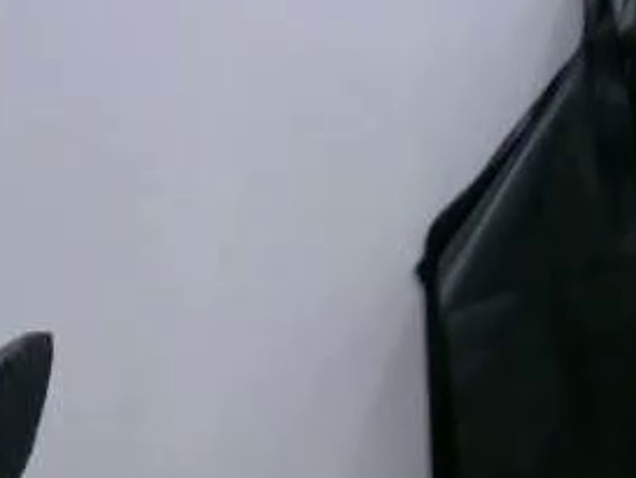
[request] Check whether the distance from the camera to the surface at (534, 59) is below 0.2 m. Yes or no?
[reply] No
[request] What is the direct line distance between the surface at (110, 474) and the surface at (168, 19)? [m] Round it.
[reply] 0.25 m
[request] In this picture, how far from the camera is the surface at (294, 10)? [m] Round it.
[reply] 0.53 m
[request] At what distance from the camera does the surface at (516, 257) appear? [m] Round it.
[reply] 0.51 m
